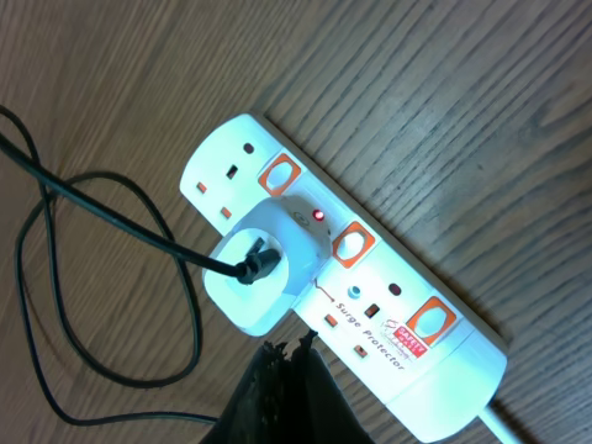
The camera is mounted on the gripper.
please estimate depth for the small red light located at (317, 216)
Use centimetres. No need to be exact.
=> 21cm
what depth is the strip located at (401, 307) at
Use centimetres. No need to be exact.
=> 20cm
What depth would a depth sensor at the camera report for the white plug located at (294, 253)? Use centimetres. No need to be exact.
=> 19cm
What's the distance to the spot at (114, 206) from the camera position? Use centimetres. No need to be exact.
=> 31cm
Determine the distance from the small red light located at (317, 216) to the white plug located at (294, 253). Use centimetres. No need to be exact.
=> 4cm
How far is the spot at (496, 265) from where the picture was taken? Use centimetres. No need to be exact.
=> 20cm
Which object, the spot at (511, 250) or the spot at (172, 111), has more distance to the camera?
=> The spot at (172, 111)
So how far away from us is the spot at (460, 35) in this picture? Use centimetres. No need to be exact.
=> 19cm
